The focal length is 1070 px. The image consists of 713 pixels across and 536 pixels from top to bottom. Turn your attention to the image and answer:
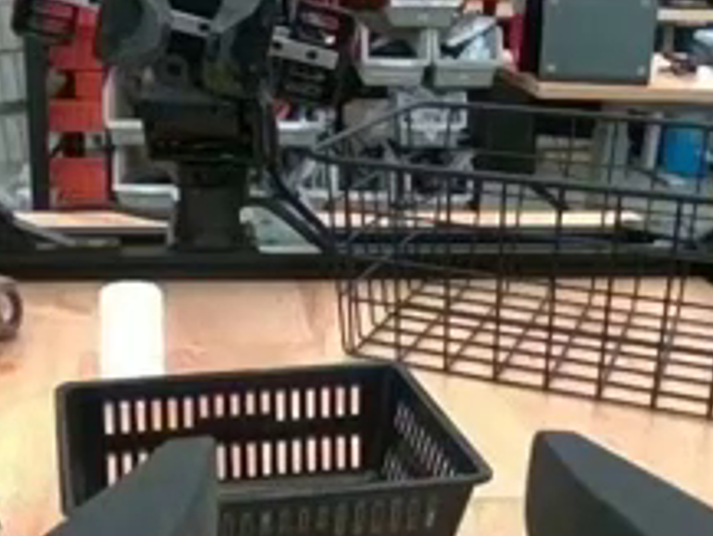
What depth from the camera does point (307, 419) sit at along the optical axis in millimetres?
470

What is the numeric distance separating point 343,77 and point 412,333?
169 mm

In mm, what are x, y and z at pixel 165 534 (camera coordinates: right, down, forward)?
(-14, 20, 79)

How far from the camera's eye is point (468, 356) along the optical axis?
641mm

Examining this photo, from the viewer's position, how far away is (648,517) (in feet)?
0.28

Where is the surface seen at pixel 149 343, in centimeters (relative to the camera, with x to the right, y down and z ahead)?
(-12.2, 4.4, 61.4)

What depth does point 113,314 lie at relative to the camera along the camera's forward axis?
2.132 ft

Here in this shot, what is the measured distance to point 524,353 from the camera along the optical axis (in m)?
0.65

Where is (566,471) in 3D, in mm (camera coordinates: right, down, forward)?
(18, 18, 96)

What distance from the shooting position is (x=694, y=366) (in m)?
0.65

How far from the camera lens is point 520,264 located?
799mm

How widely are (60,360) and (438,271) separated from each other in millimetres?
262

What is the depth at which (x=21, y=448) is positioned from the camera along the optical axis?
1.659 feet

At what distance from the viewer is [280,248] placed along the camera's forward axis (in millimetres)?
798
